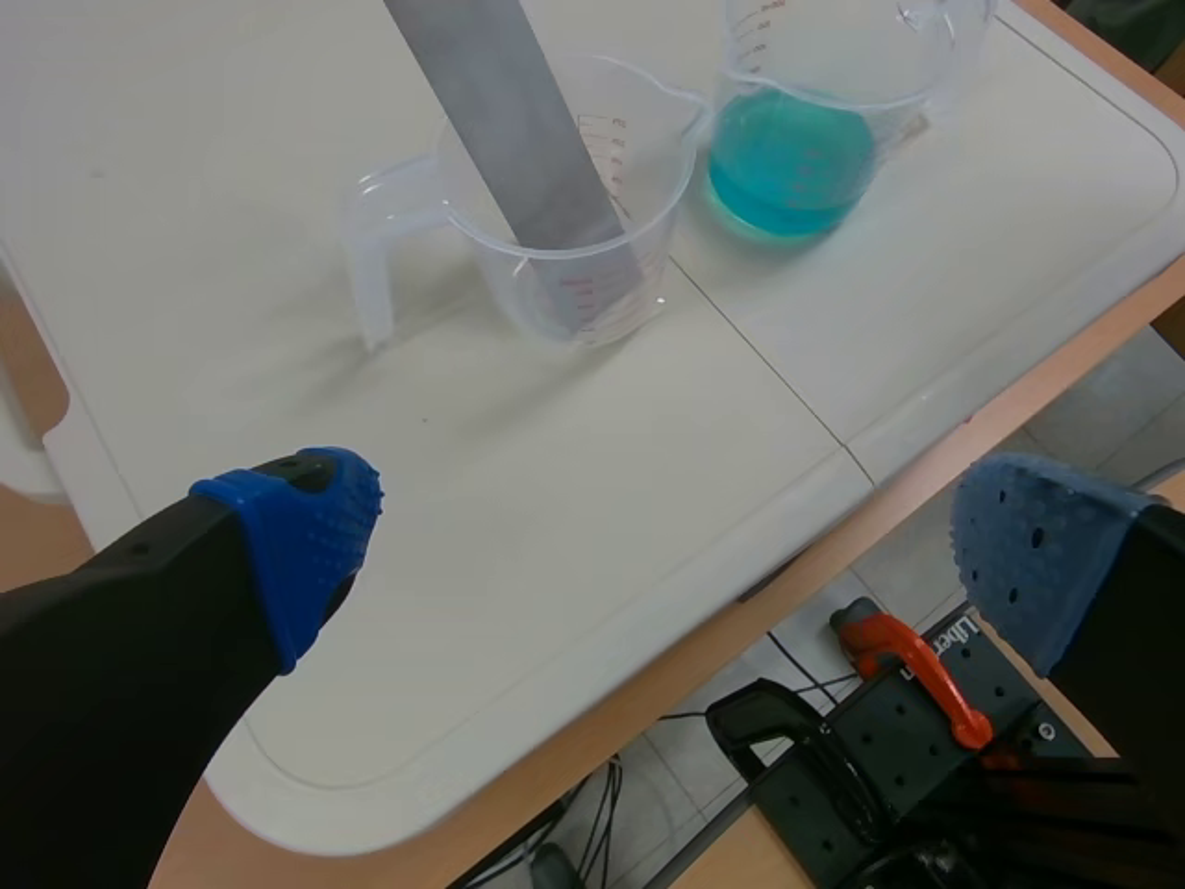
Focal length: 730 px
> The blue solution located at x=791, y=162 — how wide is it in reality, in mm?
73 mm
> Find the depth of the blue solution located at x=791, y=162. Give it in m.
0.311 m
